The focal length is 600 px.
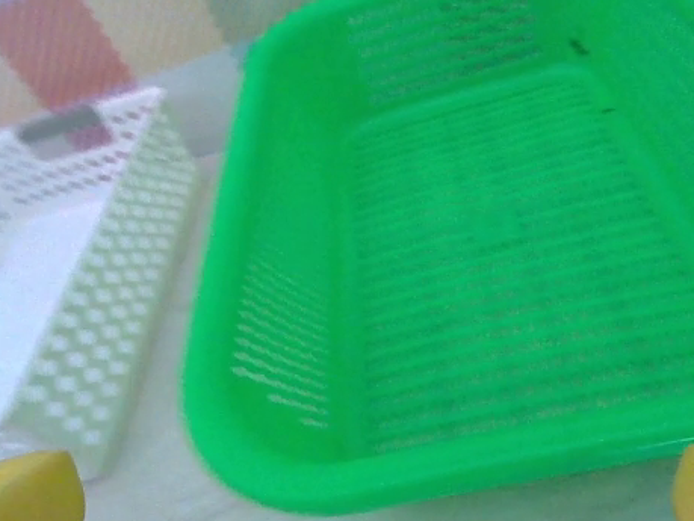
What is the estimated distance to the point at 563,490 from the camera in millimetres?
247

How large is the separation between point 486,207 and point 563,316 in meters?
0.10

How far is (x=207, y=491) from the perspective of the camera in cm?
30.5

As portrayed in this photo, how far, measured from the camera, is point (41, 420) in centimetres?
29.1

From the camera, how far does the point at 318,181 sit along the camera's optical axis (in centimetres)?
39.5

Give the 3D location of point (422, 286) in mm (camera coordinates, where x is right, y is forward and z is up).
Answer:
(44, 343, -15)

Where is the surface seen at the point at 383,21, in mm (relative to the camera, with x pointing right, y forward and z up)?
(27, 433, 175)

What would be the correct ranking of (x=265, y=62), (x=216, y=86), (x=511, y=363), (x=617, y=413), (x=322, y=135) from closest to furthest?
(x=617, y=413) < (x=511, y=363) < (x=265, y=62) < (x=322, y=135) < (x=216, y=86)

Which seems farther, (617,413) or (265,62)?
(265,62)

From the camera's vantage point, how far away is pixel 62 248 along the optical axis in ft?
1.65

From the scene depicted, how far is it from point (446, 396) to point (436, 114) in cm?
24.3

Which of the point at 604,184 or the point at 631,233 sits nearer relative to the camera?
the point at 631,233

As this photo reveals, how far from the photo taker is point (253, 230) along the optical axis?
0.29 meters

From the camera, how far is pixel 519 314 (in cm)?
30.8

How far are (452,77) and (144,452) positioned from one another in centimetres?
33.9

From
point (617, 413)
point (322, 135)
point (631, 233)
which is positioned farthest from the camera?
point (322, 135)

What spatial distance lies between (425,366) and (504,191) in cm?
13.3

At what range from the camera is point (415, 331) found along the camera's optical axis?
32.4 centimetres

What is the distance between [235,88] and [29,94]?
176 millimetres

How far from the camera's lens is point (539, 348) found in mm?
291

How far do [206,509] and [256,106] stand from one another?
22.8cm

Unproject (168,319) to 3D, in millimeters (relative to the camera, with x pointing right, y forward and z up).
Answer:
(-120, 404, -40)

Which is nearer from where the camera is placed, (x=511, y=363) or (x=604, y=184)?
(x=511, y=363)
